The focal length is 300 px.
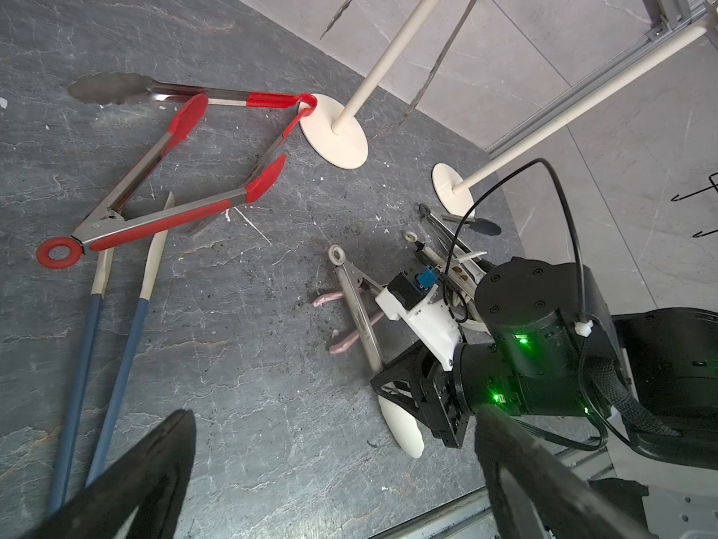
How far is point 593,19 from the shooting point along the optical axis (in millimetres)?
629

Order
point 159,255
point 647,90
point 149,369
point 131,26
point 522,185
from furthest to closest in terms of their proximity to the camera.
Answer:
point 522,185 > point 647,90 > point 131,26 > point 159,255 > point 149,369

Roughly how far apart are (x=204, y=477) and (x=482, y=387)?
0.24m

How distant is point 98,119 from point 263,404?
1.037 ft

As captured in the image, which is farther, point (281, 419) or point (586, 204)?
point (586, 204)

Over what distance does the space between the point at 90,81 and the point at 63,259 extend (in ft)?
0.65

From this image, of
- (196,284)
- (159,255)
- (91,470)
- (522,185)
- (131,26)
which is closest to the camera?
(91,470)

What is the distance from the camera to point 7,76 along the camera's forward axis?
24.4cm

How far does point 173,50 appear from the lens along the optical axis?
36.0cm

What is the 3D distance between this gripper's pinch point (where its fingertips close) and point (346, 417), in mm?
273

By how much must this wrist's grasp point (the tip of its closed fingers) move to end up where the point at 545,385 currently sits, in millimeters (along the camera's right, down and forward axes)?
(145, 33, 143)

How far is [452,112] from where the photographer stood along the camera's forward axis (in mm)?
784

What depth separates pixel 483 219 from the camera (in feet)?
2.20

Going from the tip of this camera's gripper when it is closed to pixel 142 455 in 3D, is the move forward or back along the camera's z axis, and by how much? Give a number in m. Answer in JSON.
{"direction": "back", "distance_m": 0.025}

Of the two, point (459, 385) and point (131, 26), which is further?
point (131, 26)

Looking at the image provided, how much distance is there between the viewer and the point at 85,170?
0.26 m

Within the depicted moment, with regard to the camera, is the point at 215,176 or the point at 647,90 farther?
the point at 647,90

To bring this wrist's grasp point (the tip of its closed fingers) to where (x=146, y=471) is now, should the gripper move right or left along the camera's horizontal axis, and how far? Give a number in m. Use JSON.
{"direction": "left", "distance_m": 0.043}

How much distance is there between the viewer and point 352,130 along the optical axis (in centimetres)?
52.6

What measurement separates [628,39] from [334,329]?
86.8 cm

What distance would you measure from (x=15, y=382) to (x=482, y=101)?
92.3 cm

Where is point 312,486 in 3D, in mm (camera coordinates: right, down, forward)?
(-47, 198, 300)

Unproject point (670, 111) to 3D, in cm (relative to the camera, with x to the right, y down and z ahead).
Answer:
(64.8, -31.1, 67.2)

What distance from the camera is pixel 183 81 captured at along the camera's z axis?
1.162ft

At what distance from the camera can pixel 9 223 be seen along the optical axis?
0.22m

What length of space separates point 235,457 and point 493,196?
793 mm

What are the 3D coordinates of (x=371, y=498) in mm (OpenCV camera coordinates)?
(12, 229, 334)
